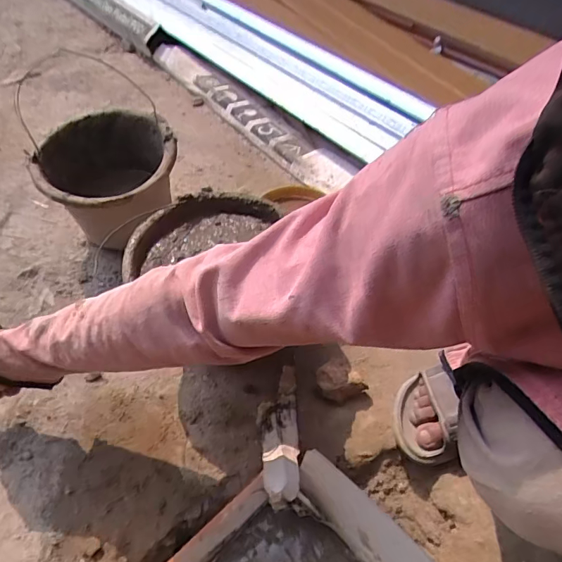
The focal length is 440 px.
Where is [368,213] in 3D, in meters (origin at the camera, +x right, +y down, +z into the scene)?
(0.050, -0.039, 0.251)

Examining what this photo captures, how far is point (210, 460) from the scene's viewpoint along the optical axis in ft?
1.816

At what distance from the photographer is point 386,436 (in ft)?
1.908

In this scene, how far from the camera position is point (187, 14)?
1163mm

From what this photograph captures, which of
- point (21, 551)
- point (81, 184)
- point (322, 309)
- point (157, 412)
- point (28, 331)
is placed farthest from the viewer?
point (81, 184)

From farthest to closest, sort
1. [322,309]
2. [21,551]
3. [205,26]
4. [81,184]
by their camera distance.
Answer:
[205,26]
[81,184]
[21,551]
[322,309]

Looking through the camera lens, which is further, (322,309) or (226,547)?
(226,547)

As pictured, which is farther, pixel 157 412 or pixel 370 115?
pixel 370 115

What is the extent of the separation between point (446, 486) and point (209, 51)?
1083 millimetres

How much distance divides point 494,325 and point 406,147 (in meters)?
0.107

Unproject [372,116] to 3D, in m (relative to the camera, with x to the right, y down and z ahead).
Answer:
(0.176, -0.316, 0.849)

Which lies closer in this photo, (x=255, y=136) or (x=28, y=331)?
(x=28, y=331)

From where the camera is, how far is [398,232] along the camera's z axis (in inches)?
9.10

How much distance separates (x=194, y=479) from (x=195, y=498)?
22mm

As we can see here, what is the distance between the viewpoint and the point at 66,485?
52.9cm

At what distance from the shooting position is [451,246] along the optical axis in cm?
21.4

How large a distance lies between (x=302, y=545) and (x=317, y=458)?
0.495ft

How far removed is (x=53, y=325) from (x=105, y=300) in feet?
0.215

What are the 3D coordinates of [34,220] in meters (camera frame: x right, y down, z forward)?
(-0.453, -0.112, 0.811)

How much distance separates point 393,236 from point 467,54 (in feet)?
4.409

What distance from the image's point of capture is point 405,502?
1.868 feet

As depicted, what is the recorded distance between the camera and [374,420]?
594mm

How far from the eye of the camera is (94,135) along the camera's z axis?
77.9 centimetres
